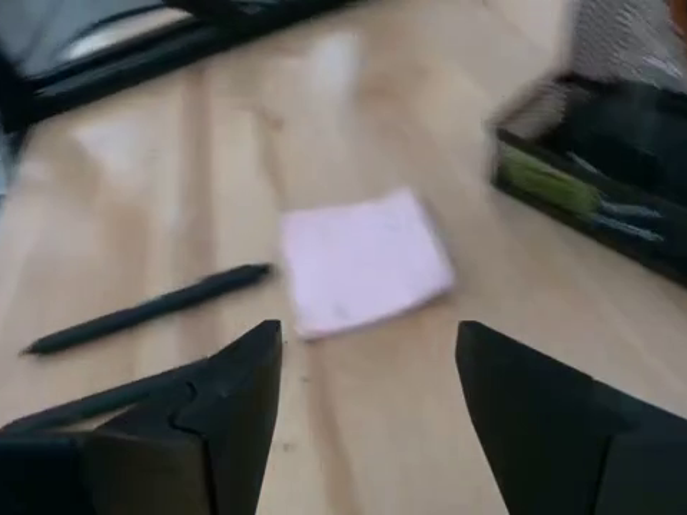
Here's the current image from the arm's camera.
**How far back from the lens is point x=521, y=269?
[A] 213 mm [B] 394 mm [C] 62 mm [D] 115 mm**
A

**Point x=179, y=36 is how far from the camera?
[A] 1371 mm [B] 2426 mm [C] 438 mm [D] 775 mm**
C

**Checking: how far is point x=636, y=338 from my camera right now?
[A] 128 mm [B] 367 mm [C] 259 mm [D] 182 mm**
D

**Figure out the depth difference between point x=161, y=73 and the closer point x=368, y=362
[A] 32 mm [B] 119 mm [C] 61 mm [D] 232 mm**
D

